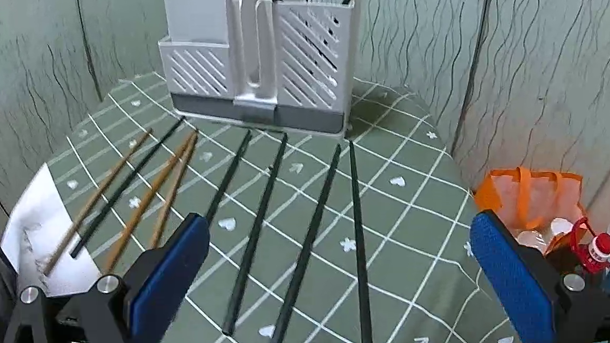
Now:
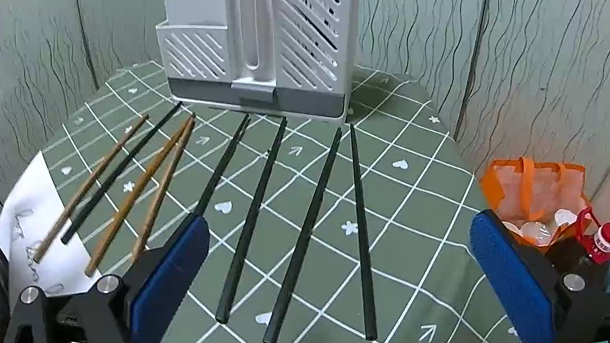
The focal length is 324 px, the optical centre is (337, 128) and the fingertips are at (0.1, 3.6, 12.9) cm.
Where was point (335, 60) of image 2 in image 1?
[335, 80]
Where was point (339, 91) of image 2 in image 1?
[338, 109]
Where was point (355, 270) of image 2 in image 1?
[353, 285]
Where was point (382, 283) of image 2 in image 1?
[378, 298]
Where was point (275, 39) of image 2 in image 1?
[276, 57]
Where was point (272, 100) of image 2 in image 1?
[273, 117]
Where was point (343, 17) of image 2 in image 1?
[342, 38]
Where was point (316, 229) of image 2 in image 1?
[316, 246]
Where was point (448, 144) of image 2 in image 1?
[445, 160]
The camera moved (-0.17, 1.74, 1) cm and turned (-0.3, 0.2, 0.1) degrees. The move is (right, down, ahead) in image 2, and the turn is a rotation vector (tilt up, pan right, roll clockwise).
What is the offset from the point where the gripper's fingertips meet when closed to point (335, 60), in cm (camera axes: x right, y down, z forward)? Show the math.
Same point in image 1: (335, 80)
Lens distortion: small
Without the rotation = (335, 80) rotated by (0.3, -0.2, -0.1) degrees = (334, 78)
Parallax in y = 78 − 60 = 18 px
Pixels from centre = 78 − 128 = -50 px
Depth = (focal length × move down − pixels from centre × move ahead) ÷ parallax = (324 × 1.74 − (-50) × 1) ÷ 18 = (563.76 − (-50)) ÷ 18 = 613.76 ÷ 18 = 34.1 cm
Right of the camera = (x − centre x) × depth ÷ focal length = (335 − 337) × 34.1 ÷ 324 = -0.2 cm
Down from the camera = (y − centre y) × depth ÷ focal length = (60 − 128) × 34.1 ÷ 324 = -7.2 cm
Offset = (right, down, depth) − fingertips = (-0.2, -7.2, 34.1) − (0.1, 3.6, 12.9) = (-0.3, -10.8, 21.2) cm
Between the fingers? no
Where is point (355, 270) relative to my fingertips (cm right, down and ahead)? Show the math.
Same point in image 1: (353, 285)
Lens distortion: too large to triangulate
Depth ≈ 22.4 cm
Right of the camera ≈ 1.3 cm
Down from the camera ≈ 10.5 cm
Offset = (right, down, depth) − fingertips = (1.3, 10.5, 22.4) − (0.1, 3.6, 12.9) = (1.2, 6.9, 9.5) cm
Between the fingers? no
